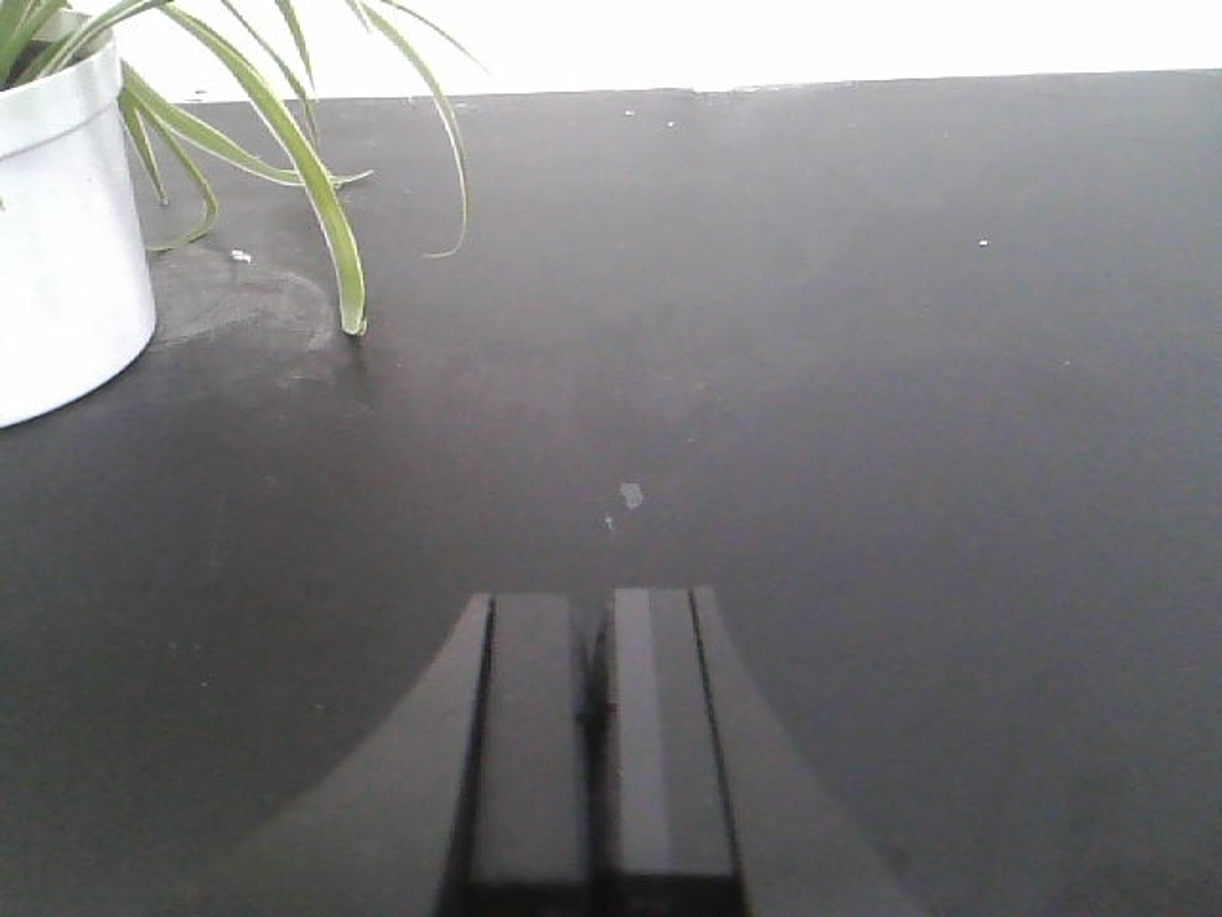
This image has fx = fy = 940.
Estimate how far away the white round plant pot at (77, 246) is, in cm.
38.1
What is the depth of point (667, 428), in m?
0.375
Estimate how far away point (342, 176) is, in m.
0.607
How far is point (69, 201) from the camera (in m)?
0.361
